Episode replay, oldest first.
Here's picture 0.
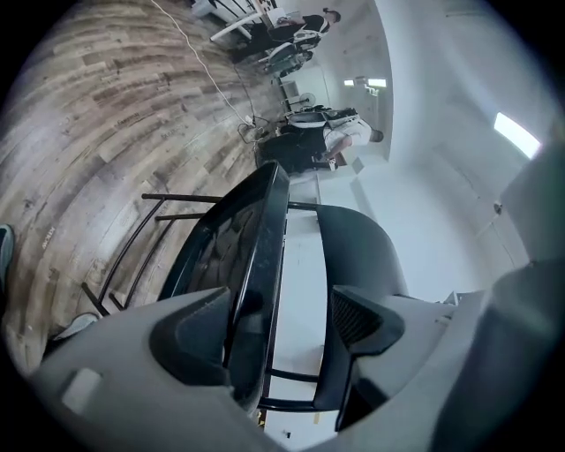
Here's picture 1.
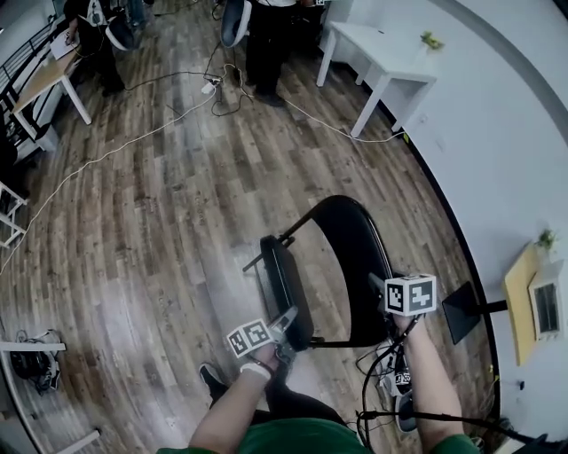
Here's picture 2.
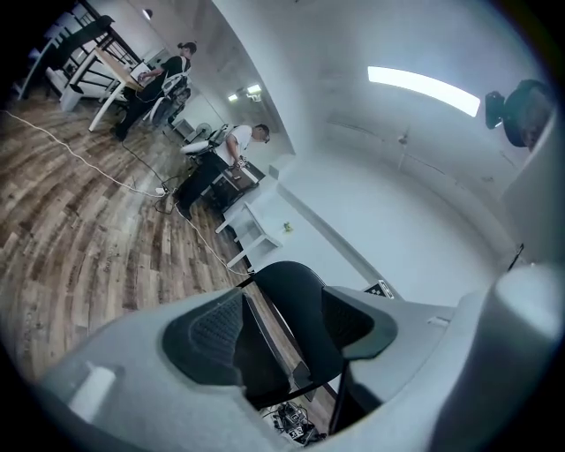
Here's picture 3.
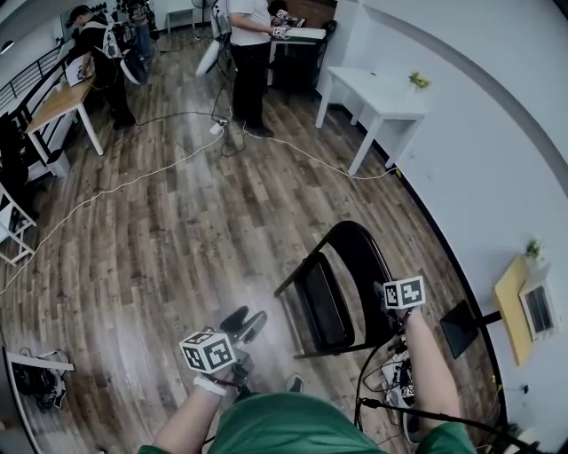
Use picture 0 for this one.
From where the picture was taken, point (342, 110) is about 1363 mm away.
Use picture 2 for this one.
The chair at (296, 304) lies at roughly 403 mm from the camera.
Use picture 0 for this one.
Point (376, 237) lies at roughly 291 mm from the camera.
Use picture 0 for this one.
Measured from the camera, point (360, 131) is 1328 mm away.
